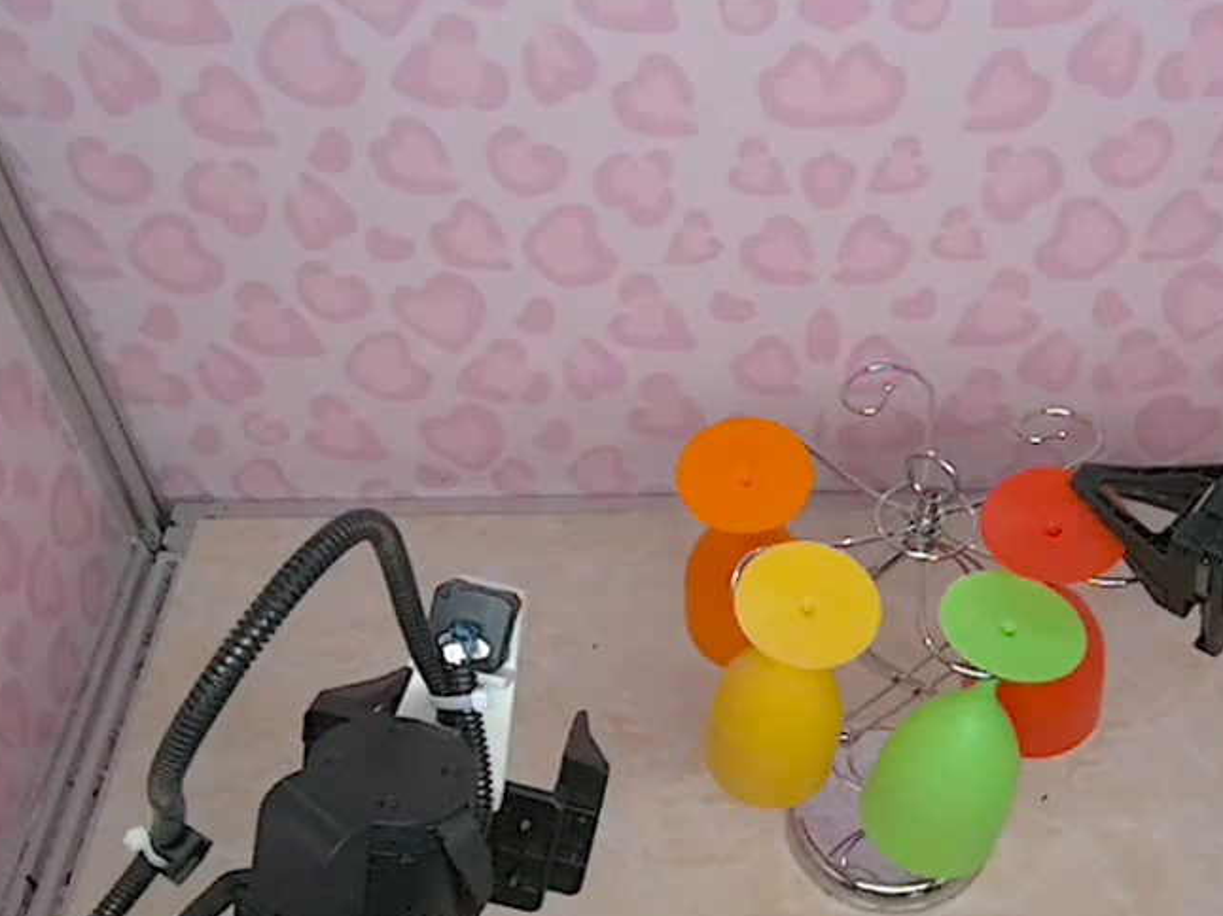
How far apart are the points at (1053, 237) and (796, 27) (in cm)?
25.9
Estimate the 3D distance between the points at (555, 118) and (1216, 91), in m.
0.461
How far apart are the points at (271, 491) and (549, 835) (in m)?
0.775
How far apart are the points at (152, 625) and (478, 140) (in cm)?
49.0
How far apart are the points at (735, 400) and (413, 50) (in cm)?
36.8
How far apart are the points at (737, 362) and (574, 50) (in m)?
0.283
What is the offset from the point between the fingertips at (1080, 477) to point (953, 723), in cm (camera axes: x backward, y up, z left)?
-0.9, -12.8, 6.5
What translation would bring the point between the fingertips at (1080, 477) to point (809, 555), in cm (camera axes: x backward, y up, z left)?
0.6, -4.1, 14.1
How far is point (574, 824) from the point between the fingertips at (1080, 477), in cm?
32.0
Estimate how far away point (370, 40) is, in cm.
94.8
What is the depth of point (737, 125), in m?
0.999
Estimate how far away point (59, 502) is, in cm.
113.6
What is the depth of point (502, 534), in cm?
121.8
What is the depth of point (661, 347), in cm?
113.9
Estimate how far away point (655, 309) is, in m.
1.111
